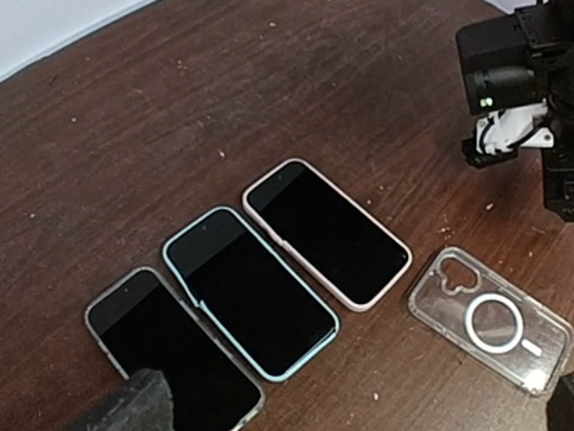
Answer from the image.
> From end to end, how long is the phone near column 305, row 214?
around 15.4 centimetres
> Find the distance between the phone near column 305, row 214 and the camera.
around 41.4 centimetres
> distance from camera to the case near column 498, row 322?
around 38.4 centimetres
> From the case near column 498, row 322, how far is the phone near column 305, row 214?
around 19.6 centimetres
